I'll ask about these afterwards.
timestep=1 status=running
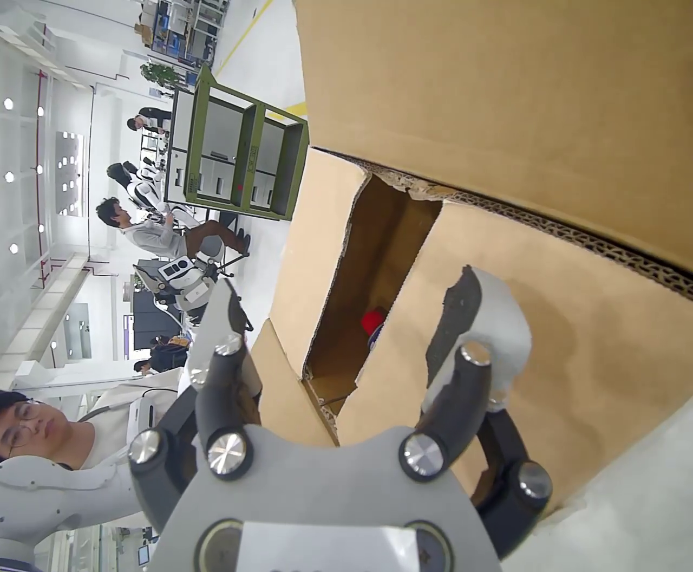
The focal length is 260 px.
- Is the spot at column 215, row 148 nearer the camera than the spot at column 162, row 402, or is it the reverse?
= spot at column 162, row 402
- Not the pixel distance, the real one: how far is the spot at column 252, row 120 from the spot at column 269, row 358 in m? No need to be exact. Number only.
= 1.6
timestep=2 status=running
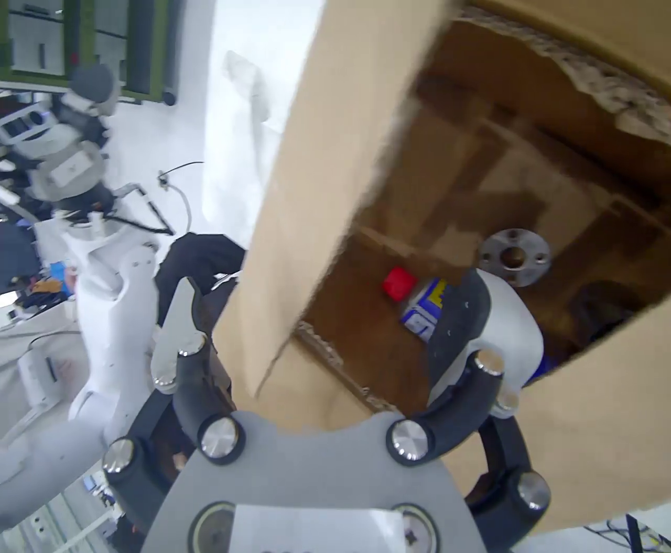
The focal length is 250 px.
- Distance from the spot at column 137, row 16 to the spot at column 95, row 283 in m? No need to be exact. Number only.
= 1.6
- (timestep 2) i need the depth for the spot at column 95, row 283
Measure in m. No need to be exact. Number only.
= 0.3
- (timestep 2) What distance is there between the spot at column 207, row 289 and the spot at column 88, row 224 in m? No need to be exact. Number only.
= 0.5
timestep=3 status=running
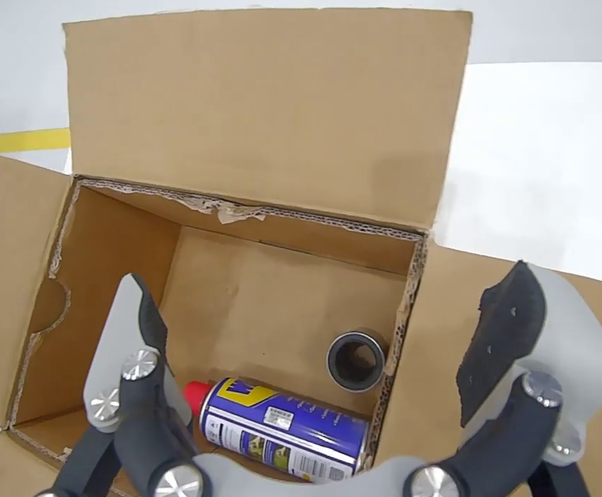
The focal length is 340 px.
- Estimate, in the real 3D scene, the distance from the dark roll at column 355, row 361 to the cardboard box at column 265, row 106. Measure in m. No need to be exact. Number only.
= 0.2
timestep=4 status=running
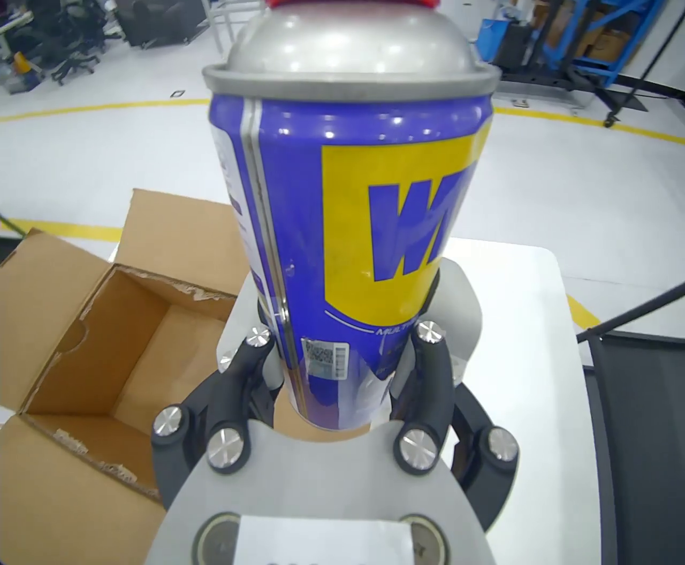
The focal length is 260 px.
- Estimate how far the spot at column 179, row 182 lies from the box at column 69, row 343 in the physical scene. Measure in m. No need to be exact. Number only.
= 1.6
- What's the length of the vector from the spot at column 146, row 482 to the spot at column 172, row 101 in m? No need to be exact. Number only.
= 2.9
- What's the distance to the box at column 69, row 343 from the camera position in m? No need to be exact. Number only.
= 0.3
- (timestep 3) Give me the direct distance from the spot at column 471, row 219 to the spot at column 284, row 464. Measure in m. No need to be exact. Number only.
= 0.3
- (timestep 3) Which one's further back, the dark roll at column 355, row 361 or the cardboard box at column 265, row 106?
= dark roll
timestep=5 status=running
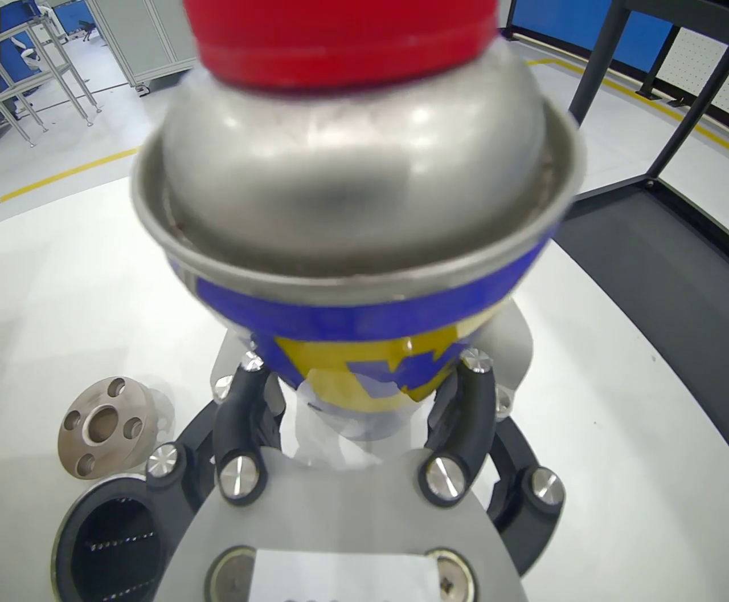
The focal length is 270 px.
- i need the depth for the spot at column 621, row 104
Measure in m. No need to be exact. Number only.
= 1.5
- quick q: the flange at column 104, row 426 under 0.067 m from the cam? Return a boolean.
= false
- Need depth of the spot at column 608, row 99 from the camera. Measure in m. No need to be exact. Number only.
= 1.6
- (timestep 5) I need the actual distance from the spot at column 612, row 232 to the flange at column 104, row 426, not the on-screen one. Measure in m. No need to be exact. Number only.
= 0.7
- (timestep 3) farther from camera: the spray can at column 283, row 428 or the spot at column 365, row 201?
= spray can at column 283, row 428
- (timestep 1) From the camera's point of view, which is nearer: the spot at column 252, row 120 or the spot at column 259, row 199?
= spot at column 252, row 120
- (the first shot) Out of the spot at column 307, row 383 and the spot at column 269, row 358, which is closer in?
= spot at column 307, row 383
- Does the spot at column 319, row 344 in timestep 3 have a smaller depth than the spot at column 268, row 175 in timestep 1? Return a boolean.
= true
